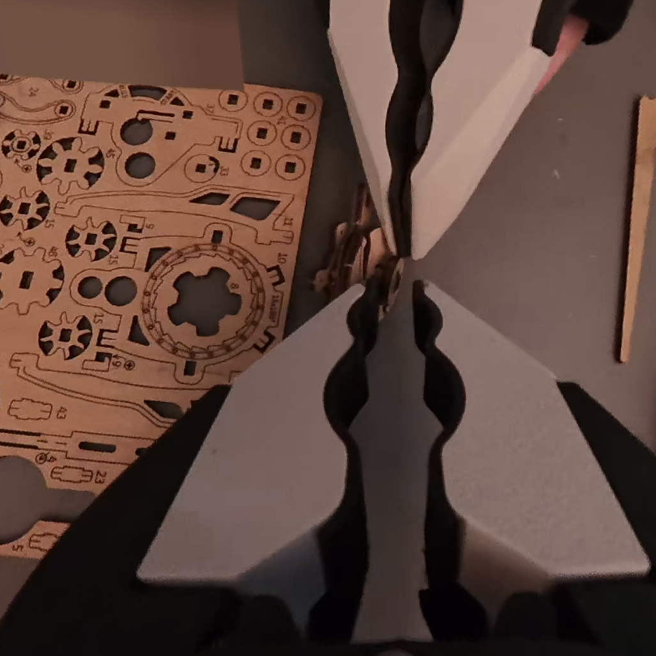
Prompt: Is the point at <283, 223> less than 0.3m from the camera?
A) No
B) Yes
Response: B) Yes

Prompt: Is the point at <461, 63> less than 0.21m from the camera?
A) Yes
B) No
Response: A) Yes

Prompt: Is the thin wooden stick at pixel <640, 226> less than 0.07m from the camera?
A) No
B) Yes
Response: A) No

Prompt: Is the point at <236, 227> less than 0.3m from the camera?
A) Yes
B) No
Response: A) Yes

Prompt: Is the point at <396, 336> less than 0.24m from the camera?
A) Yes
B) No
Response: A) Yes

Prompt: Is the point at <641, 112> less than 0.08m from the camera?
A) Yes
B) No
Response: B) No

